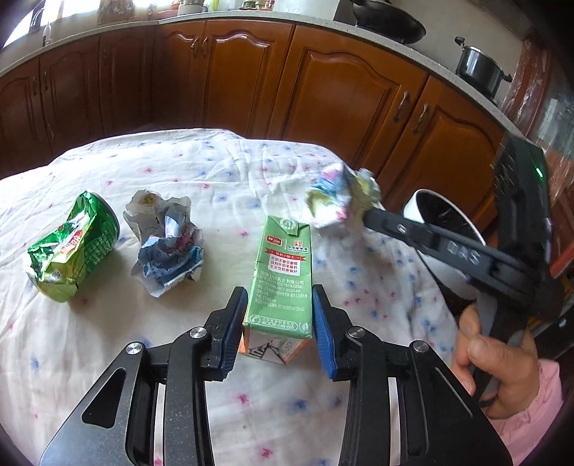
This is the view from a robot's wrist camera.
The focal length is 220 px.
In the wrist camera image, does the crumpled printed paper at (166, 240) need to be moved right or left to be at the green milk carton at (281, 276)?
Right
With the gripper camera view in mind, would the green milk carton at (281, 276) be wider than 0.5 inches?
Yep
